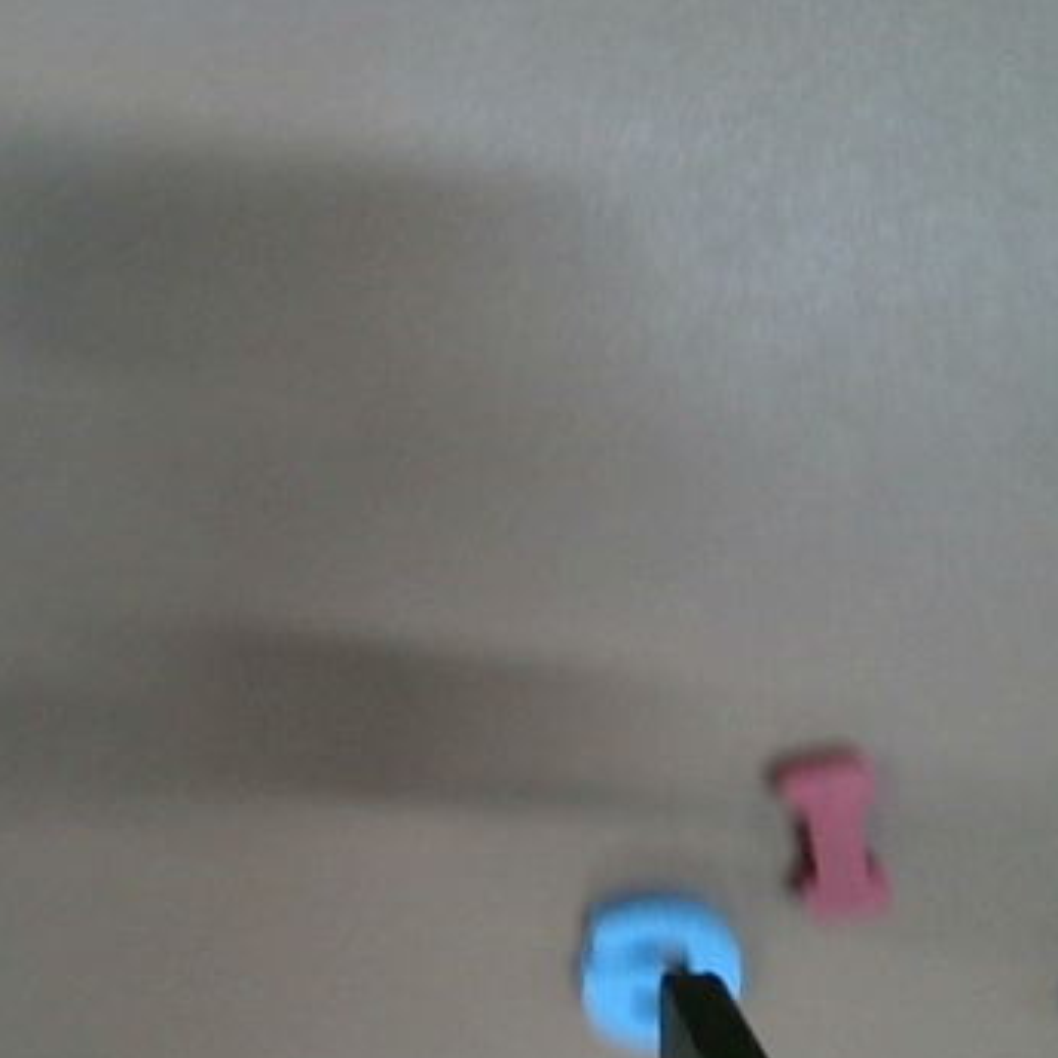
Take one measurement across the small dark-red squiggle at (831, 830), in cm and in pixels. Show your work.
Actual size: about 3.4 cm
Opposite edges: (816, 751), (849, 919)
Size in pixels = sqrt((849 - 816)^2 + (919 - 751)^2) = 171 px
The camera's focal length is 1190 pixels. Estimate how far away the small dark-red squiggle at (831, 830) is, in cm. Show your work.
Distance from the camera = focal length * actual size / size in pixels = 1190 * 3.4 / 171 = 23.7 cm
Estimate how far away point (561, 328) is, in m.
0.211
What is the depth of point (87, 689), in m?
0.238
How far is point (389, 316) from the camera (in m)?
0.212
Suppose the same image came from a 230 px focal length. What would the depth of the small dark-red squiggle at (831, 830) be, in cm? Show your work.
Distance from the camera = focal length * actual size / size in pixels = 230 * 3.4 / 171 = 4.6 cm
